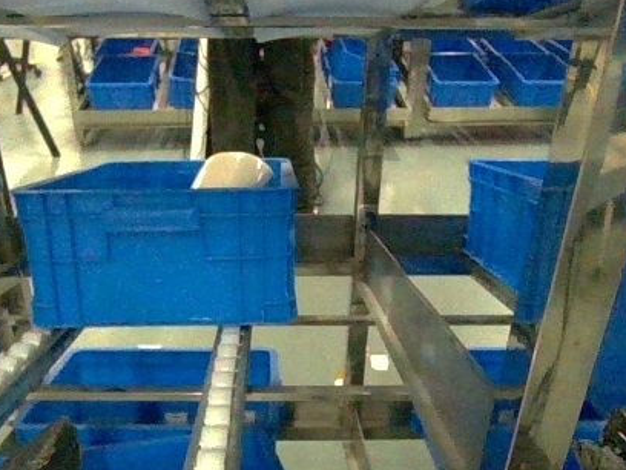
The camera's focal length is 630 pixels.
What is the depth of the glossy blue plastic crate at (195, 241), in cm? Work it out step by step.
True span: about 30.1 cm
Edges: (26, 245), (294, 240)
Apparent span = sqrt((294 - 26)^2 + (245 - 240)^2) = 268 px
Depth = focal length * true span / apparent span = 630 * 30.1 / 268 = 70.8 cm
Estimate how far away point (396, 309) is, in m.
0.822
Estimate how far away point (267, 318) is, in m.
0.740
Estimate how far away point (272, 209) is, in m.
0.693
